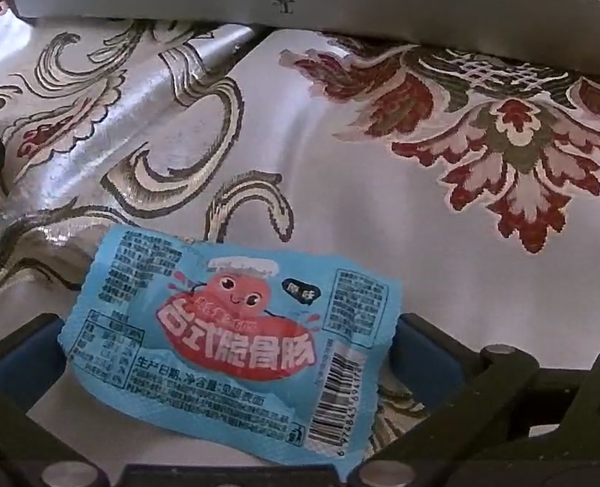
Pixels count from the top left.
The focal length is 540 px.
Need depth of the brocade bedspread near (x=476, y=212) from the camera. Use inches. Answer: Maybe 6.5 in.
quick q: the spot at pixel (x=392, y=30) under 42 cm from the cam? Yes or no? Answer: yes
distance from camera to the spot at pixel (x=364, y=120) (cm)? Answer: 19.0 cm or so.
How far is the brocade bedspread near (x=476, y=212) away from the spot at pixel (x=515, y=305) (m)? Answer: About 0.033 m.
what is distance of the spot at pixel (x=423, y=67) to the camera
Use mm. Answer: 199 mm or so.
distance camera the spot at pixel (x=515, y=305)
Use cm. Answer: 14.9 cm or so.
